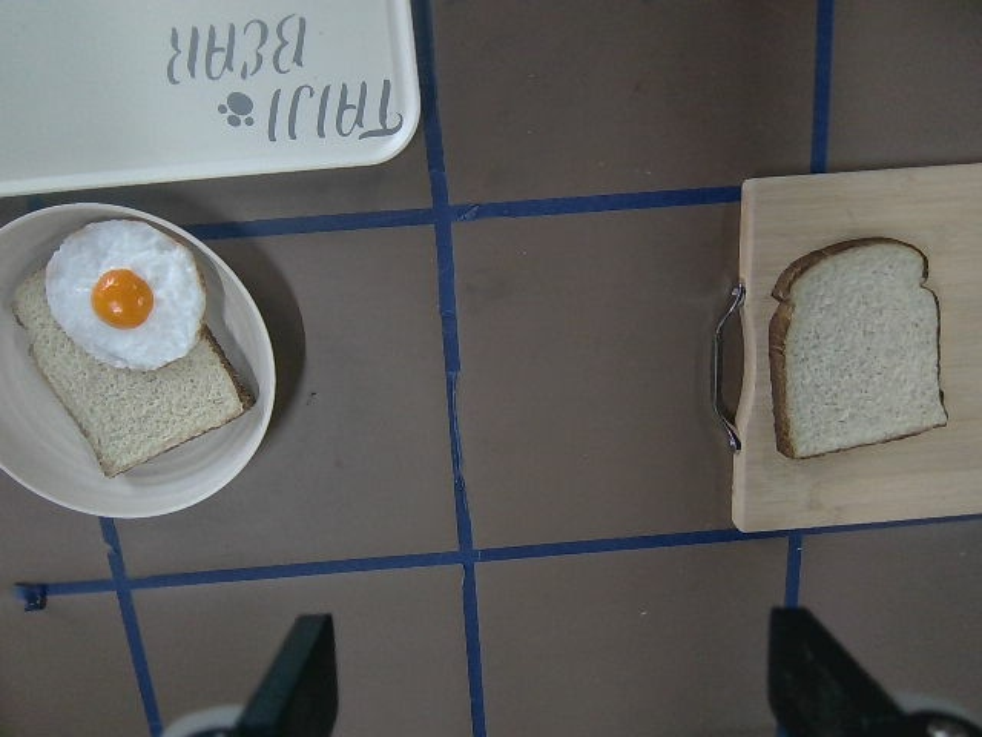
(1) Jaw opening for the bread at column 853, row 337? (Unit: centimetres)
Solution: 10.8
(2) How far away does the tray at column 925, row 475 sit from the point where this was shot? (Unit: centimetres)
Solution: 49.3
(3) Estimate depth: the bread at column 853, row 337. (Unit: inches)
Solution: 17.7
